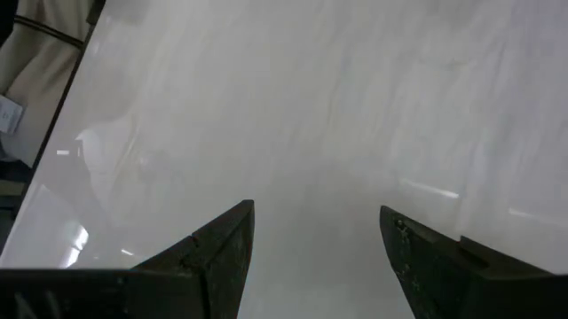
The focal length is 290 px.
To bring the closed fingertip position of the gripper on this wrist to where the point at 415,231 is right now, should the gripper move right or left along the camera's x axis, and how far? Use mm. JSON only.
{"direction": "right", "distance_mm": 26}

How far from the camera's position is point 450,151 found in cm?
13.7

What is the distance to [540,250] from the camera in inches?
4.69

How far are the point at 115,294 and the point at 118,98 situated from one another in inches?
8.50

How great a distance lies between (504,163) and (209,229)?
0.13 meters

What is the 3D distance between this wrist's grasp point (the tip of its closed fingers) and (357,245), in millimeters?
48

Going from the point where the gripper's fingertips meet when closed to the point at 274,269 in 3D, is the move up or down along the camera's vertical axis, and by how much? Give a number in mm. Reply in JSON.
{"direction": "down", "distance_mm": 40}

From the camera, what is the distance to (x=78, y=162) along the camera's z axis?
217 mm

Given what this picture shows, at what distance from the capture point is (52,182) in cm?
22.2

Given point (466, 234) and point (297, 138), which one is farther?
point (297, 138)

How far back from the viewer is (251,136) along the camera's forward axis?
17.3cm

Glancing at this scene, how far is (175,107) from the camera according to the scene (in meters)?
0.20

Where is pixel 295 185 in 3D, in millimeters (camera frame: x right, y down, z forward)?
(6, 14, 158)

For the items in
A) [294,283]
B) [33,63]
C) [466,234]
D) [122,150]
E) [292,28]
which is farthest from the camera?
[33,63]

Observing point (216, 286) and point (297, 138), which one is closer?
point (216, 286)

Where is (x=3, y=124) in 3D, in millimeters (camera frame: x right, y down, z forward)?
(-462, -59, 468)

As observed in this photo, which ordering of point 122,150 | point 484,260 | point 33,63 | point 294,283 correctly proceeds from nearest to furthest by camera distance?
point 484,260 → point 294,283 → point 122,150 → point 33,63

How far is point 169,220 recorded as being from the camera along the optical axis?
0.18 meters

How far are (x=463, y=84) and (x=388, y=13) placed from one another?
0.188 ft

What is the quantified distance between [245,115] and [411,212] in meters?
0.11

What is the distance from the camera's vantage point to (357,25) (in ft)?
0.54

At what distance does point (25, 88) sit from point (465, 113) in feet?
2.08

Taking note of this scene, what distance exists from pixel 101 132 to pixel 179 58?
0.270ft

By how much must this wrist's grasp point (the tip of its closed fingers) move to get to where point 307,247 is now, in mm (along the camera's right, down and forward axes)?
(1, 27, 41)

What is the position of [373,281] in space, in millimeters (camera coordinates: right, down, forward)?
(42, 58, 137)

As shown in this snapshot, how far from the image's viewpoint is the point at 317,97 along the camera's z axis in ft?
0.54

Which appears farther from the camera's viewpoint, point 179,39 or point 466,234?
point 179,39
